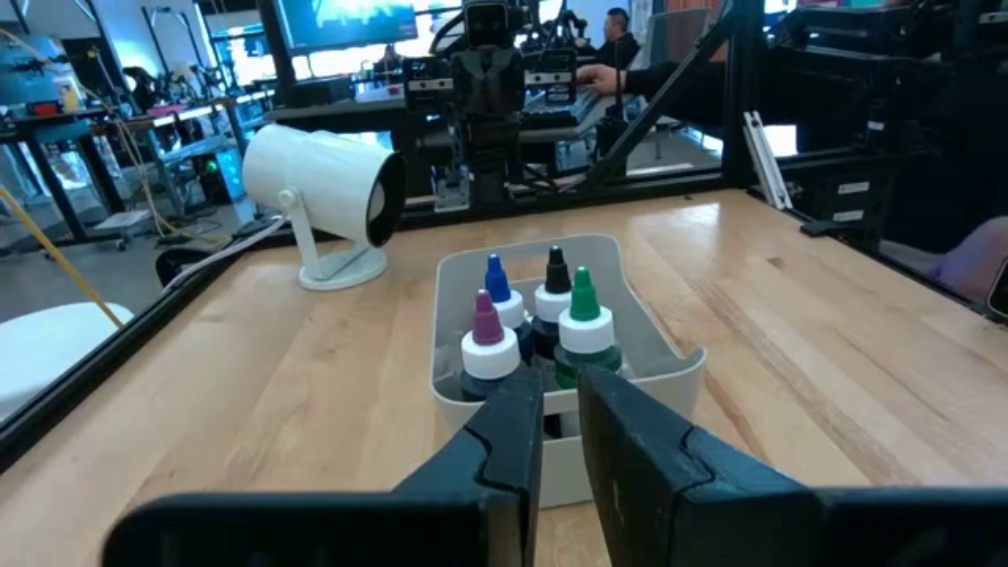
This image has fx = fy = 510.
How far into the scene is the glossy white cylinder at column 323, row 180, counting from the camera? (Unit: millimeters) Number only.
530
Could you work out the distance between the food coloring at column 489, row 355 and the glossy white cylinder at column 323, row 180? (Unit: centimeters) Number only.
36.9
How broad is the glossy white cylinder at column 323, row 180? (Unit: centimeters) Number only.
15.7
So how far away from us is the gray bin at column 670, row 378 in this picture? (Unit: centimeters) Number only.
24.9
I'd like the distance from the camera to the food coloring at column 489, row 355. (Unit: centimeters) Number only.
24.4
